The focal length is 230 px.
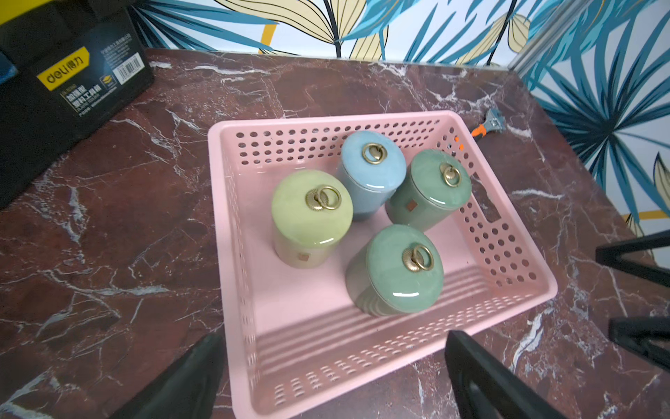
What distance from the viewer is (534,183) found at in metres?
0.458

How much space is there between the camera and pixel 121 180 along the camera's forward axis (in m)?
0.284

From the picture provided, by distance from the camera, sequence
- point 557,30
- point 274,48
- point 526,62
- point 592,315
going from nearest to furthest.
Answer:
point 592,315 < point 274,48 < point 557,30 < point 526,62

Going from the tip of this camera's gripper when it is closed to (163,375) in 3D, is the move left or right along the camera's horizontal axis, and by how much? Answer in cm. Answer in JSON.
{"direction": "left", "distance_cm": 5.1}

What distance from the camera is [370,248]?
22.8 centimetres

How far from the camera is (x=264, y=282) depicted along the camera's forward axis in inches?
10.62

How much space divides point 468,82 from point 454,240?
40.3 cm

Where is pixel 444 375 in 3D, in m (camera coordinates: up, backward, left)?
(-0.184, -0.276, -0.130)

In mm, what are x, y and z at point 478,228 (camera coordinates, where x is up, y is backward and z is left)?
(-27, -334, -205)

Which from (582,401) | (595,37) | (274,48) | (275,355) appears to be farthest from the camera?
(595,37)

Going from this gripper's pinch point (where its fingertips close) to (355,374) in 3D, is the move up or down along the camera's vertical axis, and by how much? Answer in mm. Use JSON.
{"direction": "down", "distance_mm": 73}

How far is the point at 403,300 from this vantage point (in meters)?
0.208

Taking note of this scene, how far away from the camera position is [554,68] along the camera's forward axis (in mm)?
603

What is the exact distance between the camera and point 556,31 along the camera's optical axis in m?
0.578

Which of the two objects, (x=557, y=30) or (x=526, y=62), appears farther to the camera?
(x=526, y=62)

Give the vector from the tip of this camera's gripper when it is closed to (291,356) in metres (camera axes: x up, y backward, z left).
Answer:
(-0.095, -0.151, 0.046)

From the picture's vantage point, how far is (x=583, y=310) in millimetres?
359

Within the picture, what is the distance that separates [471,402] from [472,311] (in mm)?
227

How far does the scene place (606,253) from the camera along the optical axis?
8.40 inches

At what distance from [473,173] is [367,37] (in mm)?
355

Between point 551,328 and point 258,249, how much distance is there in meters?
0.419

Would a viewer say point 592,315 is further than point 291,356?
Yes

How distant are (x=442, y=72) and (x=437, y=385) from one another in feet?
1.890

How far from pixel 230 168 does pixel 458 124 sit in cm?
31.9

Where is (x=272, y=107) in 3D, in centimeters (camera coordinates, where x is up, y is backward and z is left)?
(15.5, -38.5, 10.2)

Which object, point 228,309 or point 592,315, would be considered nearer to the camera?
point 228,309

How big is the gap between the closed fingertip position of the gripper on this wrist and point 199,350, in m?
0.049
